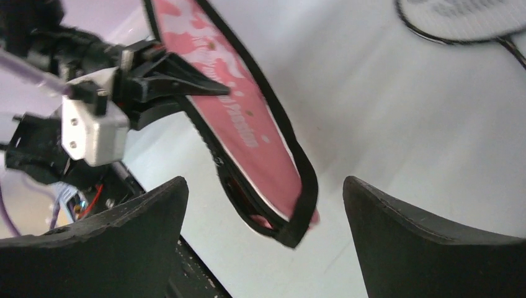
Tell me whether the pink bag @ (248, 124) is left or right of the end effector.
Left.
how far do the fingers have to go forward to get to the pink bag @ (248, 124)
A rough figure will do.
12 cm.
